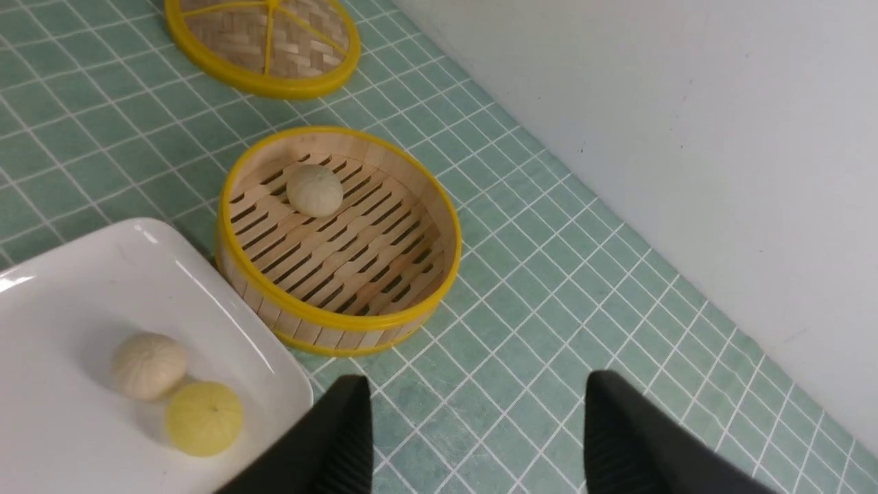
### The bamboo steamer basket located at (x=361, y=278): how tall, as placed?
6.5 cm

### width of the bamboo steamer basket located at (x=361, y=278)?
22.6 cm

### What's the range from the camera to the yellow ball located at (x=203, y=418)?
44.6 cm

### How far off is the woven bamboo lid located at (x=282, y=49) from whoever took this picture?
73.5 cm

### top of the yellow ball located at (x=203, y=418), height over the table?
4.8 cm

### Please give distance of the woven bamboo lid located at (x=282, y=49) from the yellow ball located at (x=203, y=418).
46.2 cm

